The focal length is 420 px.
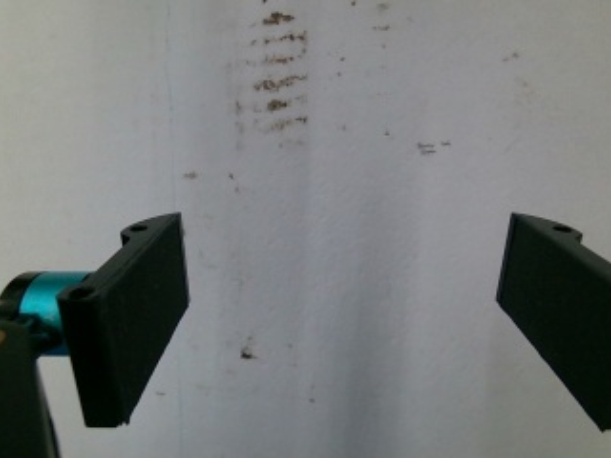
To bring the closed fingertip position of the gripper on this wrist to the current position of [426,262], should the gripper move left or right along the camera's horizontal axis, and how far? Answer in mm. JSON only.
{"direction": "right", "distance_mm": 51}

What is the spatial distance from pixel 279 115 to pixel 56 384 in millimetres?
210

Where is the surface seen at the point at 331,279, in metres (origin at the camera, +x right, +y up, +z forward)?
(0.013, -0.027, 0.218)

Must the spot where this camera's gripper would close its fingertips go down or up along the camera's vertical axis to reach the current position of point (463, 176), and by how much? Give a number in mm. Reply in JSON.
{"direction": "up", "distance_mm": 33}

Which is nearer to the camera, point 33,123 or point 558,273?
point 558,273

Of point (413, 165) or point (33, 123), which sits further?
point (33, 123)

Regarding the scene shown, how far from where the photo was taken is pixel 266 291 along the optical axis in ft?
0.736

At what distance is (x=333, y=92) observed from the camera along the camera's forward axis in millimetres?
213

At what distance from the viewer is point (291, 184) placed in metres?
0.219

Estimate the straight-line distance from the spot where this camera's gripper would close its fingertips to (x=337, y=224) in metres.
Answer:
0.103

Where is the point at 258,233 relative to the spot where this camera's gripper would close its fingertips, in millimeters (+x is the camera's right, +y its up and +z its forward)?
(-35, 5, 110)

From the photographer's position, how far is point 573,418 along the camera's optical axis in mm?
201

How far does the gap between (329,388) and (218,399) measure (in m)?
0.064

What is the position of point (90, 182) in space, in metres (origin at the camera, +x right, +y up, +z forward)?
(-0.124, 0.027, 0.240)

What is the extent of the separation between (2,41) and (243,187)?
6.82 inches

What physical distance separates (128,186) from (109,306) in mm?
183

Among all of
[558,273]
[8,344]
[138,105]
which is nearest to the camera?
[8,344]

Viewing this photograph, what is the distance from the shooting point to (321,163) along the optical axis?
21.6 centimetres

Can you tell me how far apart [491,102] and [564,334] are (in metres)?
0.149

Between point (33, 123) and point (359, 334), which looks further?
point (33, 123)

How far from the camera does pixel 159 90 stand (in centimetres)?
23.0

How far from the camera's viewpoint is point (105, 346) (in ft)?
0.226

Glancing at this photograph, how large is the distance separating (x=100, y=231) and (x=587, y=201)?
0.257 m

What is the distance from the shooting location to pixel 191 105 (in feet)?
0.743

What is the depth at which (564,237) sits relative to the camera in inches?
3.42

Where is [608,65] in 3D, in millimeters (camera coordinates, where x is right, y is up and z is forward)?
(141, 76, 190)

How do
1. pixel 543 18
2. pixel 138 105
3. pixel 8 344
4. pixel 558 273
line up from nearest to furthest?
pixel 8 344 < pixel 558 273 < pixel 543 18 < pixel 138 105
